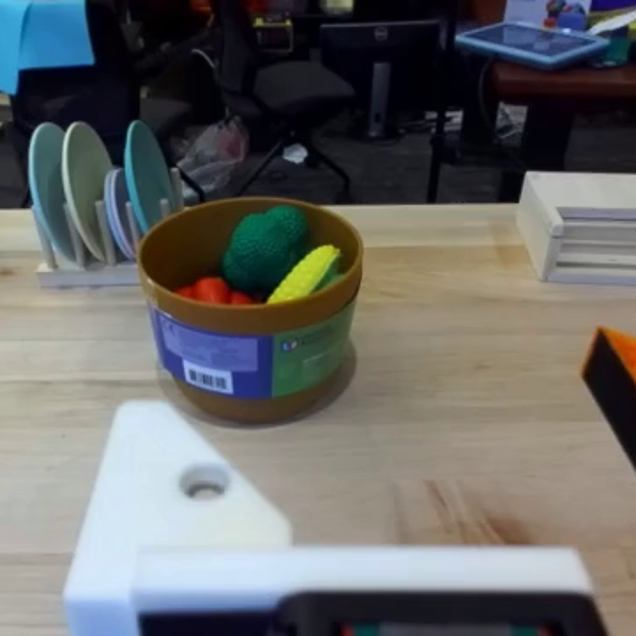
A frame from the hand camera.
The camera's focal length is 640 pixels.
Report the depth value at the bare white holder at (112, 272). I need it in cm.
approximately 54.3 cm
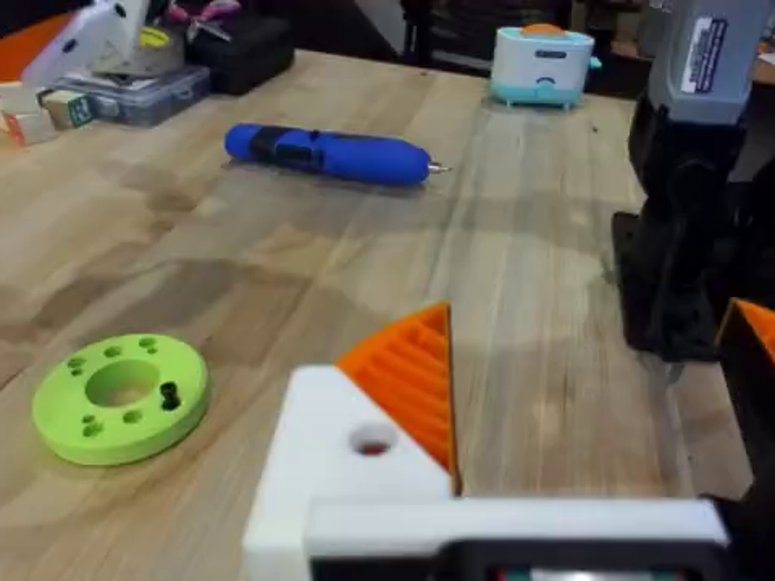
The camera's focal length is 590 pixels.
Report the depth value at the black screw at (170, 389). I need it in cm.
approximately 32.4 cm
